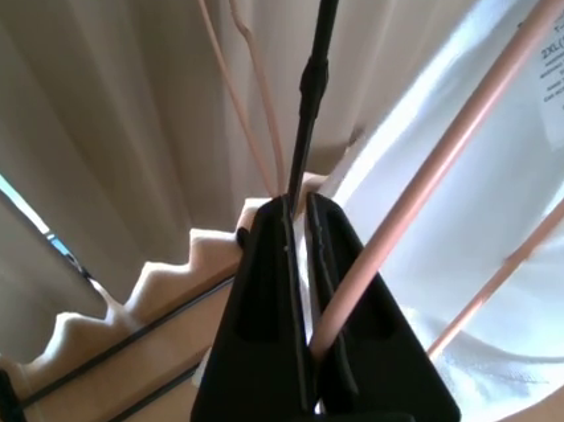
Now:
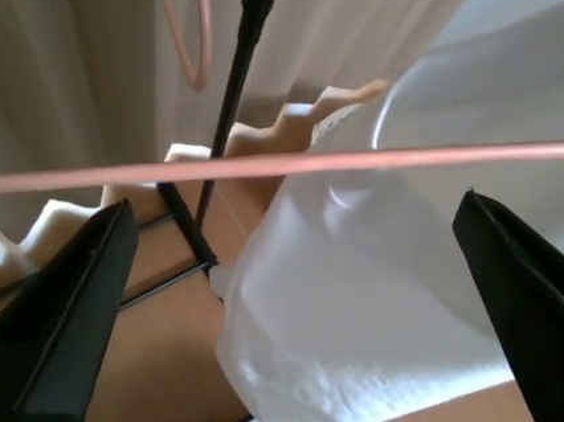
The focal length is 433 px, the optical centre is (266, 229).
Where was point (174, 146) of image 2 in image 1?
[247, 201]
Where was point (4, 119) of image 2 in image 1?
[109, 202]
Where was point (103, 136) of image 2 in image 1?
[187, 203]
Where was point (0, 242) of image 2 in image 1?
[110, 305]
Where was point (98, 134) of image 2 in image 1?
[183, 201]
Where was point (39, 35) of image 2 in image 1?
[134, 132]
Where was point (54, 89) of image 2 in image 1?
[147, 171]
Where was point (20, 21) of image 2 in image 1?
[120, 125]
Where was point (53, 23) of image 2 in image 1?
[144, 121]
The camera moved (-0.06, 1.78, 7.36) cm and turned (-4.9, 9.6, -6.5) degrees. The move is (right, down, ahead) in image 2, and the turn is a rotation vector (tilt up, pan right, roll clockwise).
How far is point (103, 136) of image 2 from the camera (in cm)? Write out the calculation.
Match in image 1: (187, 203)
Lens distortion: small
Without the rotation = (187, 203) rotated by (4.9, -9.6, 6.5) degrees = (114, 150)
Parallax in y = 150 - 136 = 14 px
Pixels from centre = 150 - 229 = -79 px
Depth = (focal length * move down - pixels from centre * move ahead) / parallax = (433 * 1.78 - (-79) * 7.36) / 14 = (770.74 - (-581.44)) / 14 = 1352.18 / 14 = 96.6 cm
